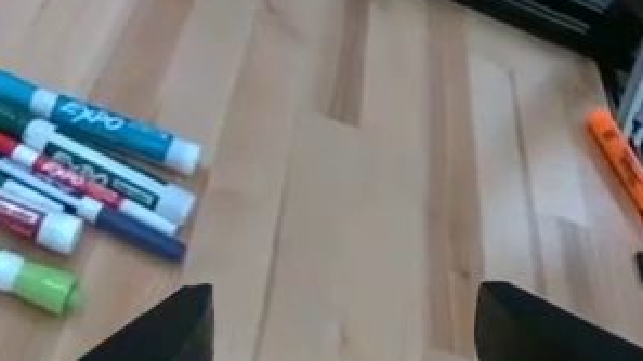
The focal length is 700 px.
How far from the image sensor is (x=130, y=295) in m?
0.330

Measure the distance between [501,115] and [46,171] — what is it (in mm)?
350

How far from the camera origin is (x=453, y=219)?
45.4 centimetres

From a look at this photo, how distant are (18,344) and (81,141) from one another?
11.3cm

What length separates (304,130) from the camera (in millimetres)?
454

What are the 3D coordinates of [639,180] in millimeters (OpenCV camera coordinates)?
(241, 0, 543)

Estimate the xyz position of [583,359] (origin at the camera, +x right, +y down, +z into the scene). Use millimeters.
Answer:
(29, 20, 79)

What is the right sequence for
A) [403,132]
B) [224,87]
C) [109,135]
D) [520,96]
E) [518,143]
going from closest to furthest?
1. [109,135]
2. [224,87]
3. [403,132]
4. [518,143]
5. [520,96]

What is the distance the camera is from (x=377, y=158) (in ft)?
1.523

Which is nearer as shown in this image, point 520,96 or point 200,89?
point 200,89

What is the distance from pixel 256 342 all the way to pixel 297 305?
0.108 ft

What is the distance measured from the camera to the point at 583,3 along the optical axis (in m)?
0.689

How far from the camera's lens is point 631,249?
50.5 centimetres

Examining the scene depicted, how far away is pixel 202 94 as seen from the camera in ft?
1.441

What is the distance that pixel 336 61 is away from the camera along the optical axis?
20.31 inches

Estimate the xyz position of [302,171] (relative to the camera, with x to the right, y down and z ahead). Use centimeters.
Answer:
(-1.2, -0.5, 42.8)

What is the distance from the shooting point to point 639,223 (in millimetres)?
532

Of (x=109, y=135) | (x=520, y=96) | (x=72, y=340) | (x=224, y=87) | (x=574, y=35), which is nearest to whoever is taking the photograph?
(x=72, y=340)

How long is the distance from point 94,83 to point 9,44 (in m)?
0.054

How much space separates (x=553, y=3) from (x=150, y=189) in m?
0.480

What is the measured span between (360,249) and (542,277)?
0.127 meters

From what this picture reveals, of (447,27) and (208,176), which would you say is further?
(447,27)

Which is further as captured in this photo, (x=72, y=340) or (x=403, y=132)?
(x=403, y=132)
